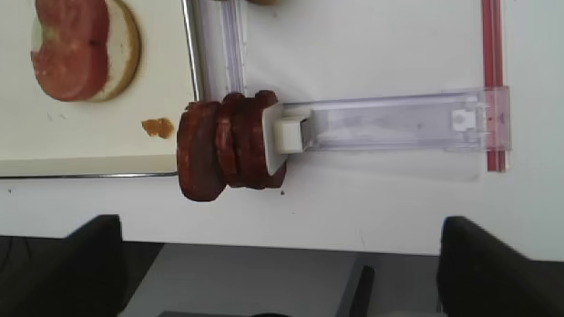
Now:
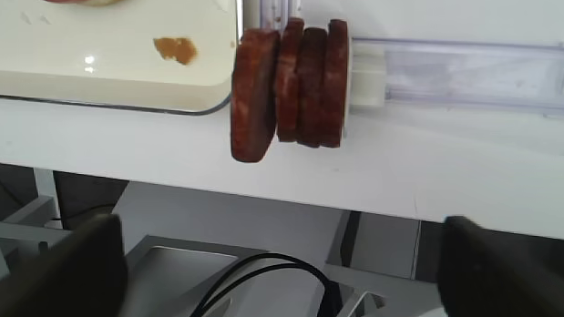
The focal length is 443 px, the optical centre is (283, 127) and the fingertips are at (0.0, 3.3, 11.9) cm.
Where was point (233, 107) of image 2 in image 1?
[178, 156]
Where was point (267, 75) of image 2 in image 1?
[208, 133]
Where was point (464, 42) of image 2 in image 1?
[370, 98]
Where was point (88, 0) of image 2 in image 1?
[91, 97]
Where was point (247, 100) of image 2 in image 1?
[187, 149]
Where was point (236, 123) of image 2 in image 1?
[181, 167]
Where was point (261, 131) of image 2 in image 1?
[208, 176]
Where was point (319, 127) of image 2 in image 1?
[252, 169]
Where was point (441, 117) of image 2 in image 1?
[365, 159]
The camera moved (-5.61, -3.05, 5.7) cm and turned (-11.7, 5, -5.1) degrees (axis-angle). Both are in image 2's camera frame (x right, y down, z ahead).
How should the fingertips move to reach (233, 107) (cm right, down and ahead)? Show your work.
Same point in image 1: (178, 156)
Lens distortion: small
Without the rotation = (178, 156) rotated by (11.7, -5, 5.1) degrees = (137, 53)
Disparity in x = 137 - 233 = -96 px
Pixels from centre = 137 - 283 = -146 px
Depth = (focal length · move right - pixels from centre · move ahead) / disparity = (443 · (-5.61) - (-146) · 5.7) / (-96) = (-2485.23 - (-832.2)) / (-96) = -1653.03 / (-96) = 17.2 cm
Right of the camera = (x - centre x) · depth / focal length = (233 - 283) · 17.2 / 443 = -1.9 cm
Down from the camera = (y - centre y) · depth / focal length = (107 - 127) · 17.2 / 443 = -0.8 cm
From the fingertips = (right, down, depth) - fingertips = (-1.9, -0.8, 17.2) - (0.0, 3.3, 11.9) = (-1.9, -4.1, 5.3) cm
Between the fingers? no
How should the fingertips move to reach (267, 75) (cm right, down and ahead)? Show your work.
Same point in image 1: (208, 133)
Lens distortion: small
Without the rotation = (208, 133) rotated by (11.7, -5, 5.1) degrees = (169, 32)
Disparity in x = 169 - 267 = -98 px
Pixels from centre = 169 - 283 = -114 px
Depth = (focal length · move right - pixels from centre · move ahead) / disparity = (443 · (-5.61) - (-114) · 5.7) / (-98) = (-2485.23 - (-649.8)) / (-98) = -1835.43 / (-98) = 18.7 cm
Right of the camera = (x - centre x) · depth / focal length = (267 - 283) · 18.7 / 443 = -0.7 cm
Down from the camera = (y - centre y) · depth / focal length = (75 - 127) · 18.7 / 443 = -2.2 cm
From the fingertips = (right, down, depth) - fingertips = (-0.7, -2.2, 18.7) - (0.0, 3.3, 11.9) = (-0.7, -5.5, 6.8) cm
Between the fingers? no
